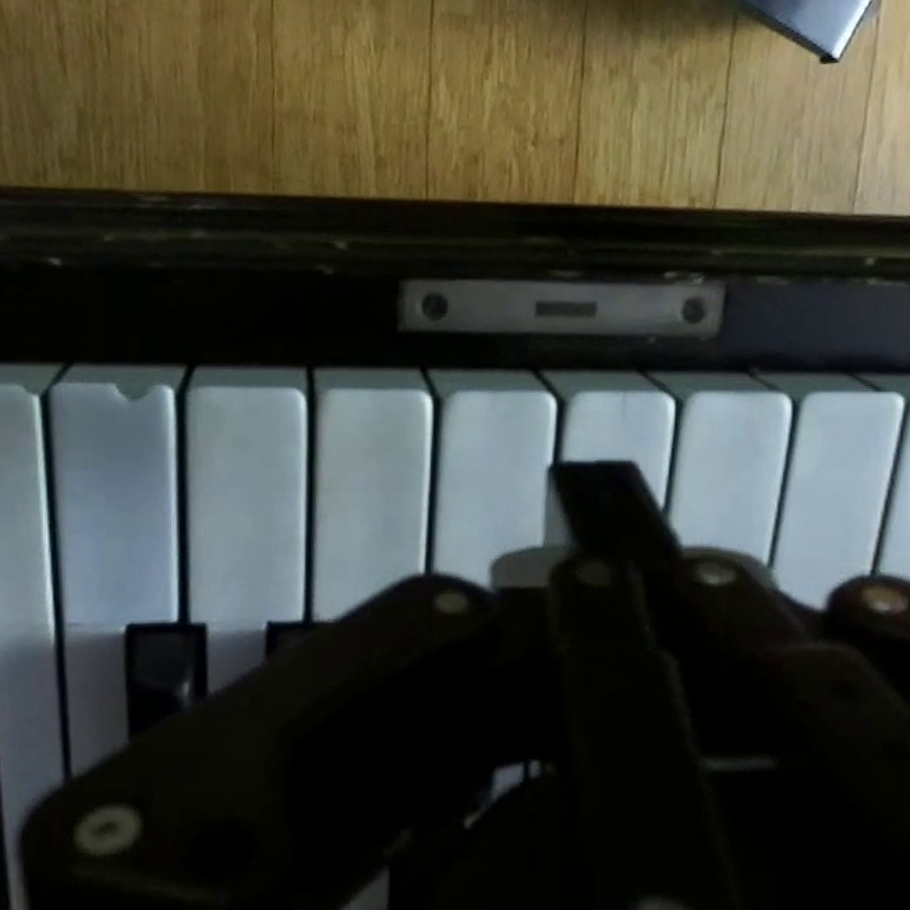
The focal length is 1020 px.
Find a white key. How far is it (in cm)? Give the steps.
Location: (243, 402)
Opposite edges: (187, 529), (305, 529)
Apparent size = 305 - 187 = 118 px
True size ~ 2.2 cm
Distance from the camera = focal length * true size / apparent size = 1020 * 2.2 / 118 = 19.0 cm
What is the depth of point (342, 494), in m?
0.20
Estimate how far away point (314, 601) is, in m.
0.20
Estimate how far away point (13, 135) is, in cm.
87.4
